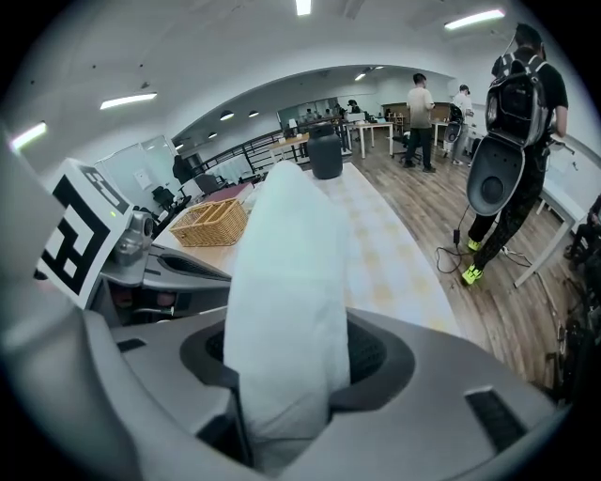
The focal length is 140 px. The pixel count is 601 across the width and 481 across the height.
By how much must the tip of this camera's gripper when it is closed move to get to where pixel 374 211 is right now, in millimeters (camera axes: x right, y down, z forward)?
(205, -116, 239)

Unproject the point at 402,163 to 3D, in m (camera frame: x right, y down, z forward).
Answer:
(1.903, -1.326, 2.099)

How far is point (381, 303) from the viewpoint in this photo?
0.629 ft

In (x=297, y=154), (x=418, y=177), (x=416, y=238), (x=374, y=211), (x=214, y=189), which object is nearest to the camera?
(x=374, y=211)

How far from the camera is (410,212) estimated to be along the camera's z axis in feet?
4.104

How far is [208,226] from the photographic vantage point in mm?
333

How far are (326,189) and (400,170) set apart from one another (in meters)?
2.338

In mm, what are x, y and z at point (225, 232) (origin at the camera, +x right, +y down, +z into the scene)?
(-197, -9, 355)

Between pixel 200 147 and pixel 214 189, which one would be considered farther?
pixel 200 147

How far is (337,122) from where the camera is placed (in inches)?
110.22

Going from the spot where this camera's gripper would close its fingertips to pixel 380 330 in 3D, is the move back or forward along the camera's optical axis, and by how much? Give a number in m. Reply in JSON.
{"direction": "back", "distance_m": 0.046}

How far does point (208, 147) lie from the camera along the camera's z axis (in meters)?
3.780

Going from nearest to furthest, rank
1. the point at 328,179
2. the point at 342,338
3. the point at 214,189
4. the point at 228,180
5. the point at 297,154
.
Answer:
the point at 342,338
the point at 328,179
the point at 214,189
the point at 228,180
the point at 297,154

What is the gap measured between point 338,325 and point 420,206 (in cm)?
182.4

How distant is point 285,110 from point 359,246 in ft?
16.232

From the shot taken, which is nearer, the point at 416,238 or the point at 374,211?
the point at 374,211

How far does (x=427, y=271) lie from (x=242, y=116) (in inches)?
200.86

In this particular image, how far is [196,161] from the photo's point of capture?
3813 mm

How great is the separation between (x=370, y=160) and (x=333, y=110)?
2.607m

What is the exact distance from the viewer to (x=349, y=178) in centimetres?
52.4

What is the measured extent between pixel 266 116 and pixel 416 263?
195.69 inches

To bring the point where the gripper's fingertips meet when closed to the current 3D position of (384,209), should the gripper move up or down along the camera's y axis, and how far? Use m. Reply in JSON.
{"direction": "up", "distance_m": 0.125}

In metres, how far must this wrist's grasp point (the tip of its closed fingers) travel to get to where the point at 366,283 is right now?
0.173

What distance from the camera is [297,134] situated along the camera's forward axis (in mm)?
2228

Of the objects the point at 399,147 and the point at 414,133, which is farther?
the point at 399,147

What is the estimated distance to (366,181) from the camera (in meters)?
0.472

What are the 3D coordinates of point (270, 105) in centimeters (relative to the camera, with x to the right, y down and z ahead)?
(-81.2, -375.7, 318.2)
